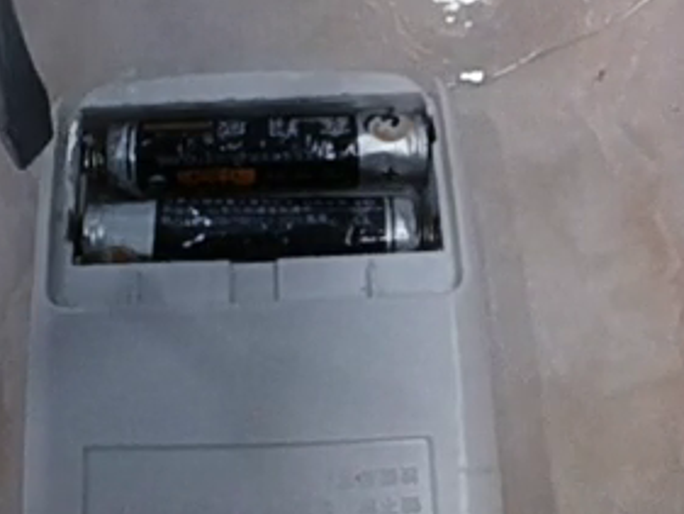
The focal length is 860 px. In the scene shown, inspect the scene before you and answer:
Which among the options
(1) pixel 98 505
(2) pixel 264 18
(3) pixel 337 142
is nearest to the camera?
(1) pixel 98 505

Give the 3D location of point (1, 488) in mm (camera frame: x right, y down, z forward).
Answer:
(-56, 39, 133)

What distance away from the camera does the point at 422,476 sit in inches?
3.60

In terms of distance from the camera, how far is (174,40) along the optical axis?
0.145m

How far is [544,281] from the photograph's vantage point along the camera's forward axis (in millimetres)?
120

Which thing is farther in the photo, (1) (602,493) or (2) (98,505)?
(1) (602,493)

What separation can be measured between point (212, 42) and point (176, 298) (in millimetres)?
60

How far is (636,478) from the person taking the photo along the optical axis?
0.362 ft

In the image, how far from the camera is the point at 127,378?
3.72 inches

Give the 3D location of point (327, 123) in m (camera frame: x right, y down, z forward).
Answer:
(-0.002, -0.017, 0.110)

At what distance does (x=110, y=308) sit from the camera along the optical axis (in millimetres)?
98

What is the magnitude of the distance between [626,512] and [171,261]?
69 mm

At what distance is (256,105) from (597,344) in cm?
5.7

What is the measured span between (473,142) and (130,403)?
6.4 centimetres

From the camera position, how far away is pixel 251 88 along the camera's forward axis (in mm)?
111

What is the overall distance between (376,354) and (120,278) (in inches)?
1.23

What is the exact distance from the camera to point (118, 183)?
4.21 inches

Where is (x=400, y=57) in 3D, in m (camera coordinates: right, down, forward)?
(0.009, -0.031, 0.133)

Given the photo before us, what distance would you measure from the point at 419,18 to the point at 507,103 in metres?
0.021

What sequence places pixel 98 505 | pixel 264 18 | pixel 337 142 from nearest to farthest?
pixel 98 505 → pixel 337 142 → pixel 264 18

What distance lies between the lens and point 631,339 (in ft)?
0.377
